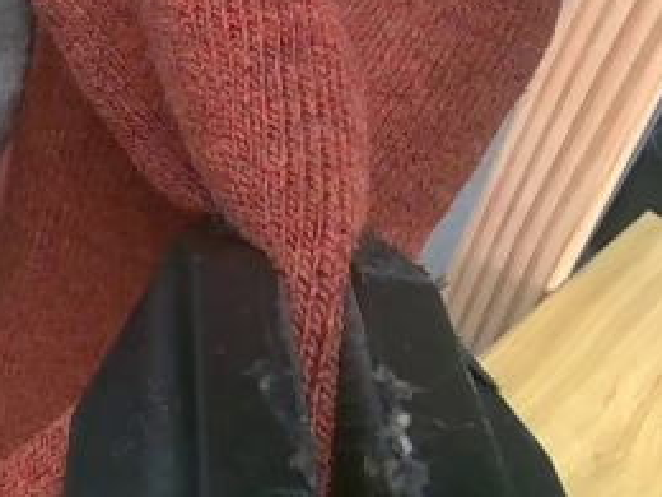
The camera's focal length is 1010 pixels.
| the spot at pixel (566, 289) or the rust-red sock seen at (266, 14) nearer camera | rust-red sock seen at (266, 14) |
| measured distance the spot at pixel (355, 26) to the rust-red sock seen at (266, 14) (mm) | 20 |
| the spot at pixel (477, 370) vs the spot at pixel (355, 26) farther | spot at pixel (355, 26) |
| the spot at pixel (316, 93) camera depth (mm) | 78 |
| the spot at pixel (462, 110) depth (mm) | 110 |
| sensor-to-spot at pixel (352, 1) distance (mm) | 94 |
